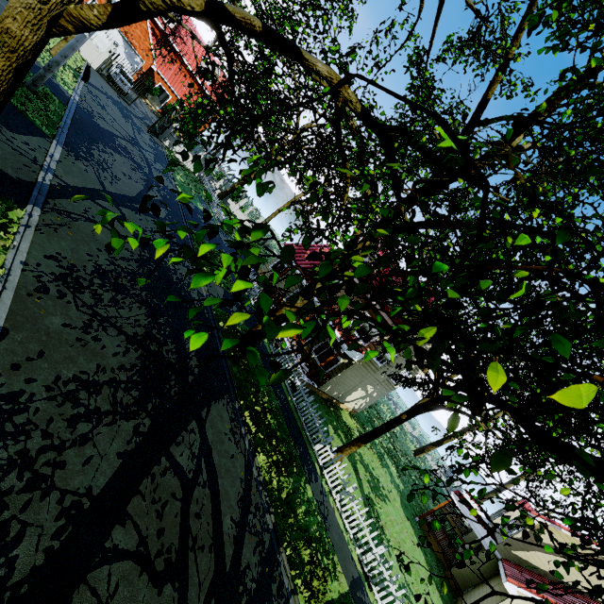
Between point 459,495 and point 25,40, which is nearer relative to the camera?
point 25,40

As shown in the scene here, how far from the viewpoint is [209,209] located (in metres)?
26.7

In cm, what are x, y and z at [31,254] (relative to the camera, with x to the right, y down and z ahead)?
(-616, -108, 688)

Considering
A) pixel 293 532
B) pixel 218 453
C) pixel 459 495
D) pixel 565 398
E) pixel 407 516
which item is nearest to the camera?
pixel 565 398

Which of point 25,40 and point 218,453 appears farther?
point 218,453

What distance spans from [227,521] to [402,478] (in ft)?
74.5

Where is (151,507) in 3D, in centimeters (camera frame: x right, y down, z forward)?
(-277, 378, 557)

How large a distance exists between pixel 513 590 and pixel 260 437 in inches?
546

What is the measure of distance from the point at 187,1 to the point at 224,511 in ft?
32.6

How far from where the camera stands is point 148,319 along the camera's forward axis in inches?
357

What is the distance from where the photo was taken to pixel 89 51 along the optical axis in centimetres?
2216

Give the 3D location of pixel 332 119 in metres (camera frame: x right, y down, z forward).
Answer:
(0.79, -4.73, 7.82)

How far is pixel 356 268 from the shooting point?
218 cm

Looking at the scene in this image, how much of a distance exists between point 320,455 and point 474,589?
45.4 ft

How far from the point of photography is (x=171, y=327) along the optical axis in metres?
9.88

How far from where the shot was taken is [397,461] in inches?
1092

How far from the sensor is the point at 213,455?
25.7ft

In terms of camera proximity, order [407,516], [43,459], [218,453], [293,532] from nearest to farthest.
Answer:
[43,459], [218,453], [293,532], [407,516]

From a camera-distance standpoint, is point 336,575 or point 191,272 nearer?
point 191,272

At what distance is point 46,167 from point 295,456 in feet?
42.1

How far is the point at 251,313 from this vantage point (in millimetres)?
2160

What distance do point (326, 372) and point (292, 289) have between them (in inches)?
305

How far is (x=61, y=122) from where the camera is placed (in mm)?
12211
